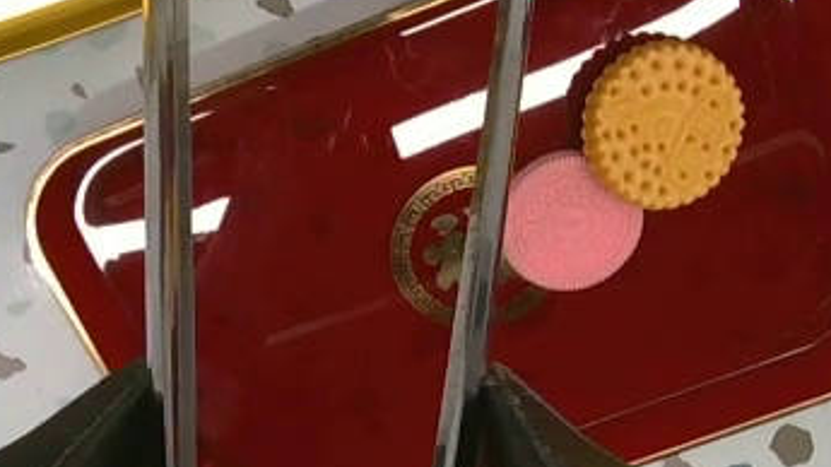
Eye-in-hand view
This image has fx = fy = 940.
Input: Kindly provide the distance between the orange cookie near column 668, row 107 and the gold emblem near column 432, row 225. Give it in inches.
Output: 3.1
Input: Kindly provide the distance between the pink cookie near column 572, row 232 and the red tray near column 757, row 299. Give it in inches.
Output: 2.9
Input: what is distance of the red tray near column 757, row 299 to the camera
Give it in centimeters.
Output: 30.7
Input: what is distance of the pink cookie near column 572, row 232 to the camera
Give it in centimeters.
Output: 28.6
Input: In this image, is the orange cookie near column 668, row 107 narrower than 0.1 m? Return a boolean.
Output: true
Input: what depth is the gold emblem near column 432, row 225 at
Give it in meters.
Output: 0.292
